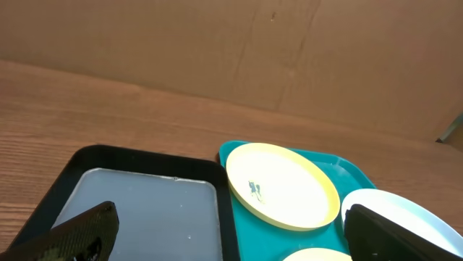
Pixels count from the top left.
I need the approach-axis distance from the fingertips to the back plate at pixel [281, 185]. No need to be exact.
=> About 24 cm
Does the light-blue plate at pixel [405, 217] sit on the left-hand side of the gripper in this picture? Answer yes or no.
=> No
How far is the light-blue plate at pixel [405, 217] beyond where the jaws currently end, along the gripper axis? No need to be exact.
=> About 21 cm
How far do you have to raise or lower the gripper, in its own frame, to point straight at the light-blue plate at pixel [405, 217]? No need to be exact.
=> Down: 22 cm
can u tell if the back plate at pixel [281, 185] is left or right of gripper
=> Right
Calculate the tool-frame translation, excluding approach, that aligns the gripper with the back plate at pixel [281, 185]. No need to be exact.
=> Right: 8 cm; down: 18 cm
